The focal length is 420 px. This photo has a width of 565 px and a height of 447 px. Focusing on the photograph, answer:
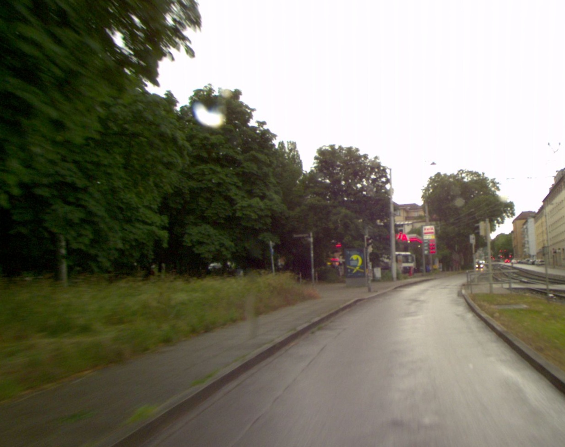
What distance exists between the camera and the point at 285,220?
3995 centimetres

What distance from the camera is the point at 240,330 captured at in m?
10.5

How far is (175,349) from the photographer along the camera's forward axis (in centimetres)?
845

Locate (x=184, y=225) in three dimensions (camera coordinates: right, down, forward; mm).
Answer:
(-7156, 254, 36290)

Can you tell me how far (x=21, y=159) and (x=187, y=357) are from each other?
12.5 ft

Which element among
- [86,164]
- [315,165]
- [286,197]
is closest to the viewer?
[86,164]

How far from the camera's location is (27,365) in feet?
21.6

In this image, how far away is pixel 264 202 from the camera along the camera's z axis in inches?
1489

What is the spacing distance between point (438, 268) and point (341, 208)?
115 ft

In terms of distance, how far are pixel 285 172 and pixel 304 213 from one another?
10.1 metres

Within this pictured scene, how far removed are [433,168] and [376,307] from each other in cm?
1844

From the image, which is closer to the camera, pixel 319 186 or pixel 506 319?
pixel 506 319

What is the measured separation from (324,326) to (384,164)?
32.6 m

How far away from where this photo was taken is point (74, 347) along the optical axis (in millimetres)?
7194

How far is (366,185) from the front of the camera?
3923cm

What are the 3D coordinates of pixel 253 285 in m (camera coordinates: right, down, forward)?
(-0.76, 2.00, 13.80)

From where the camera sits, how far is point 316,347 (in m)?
8.37

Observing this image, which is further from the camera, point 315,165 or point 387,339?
point 315,165

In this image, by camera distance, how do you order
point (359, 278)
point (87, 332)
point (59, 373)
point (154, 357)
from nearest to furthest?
point (59, 373)
point (154, 357)
point (87, 332)
point (359, 278)

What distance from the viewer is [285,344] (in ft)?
26.7

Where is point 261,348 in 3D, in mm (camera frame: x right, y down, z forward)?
(-324, 2314, 7887)

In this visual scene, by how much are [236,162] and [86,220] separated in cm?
2414

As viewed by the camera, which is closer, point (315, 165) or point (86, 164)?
point (86, 164)
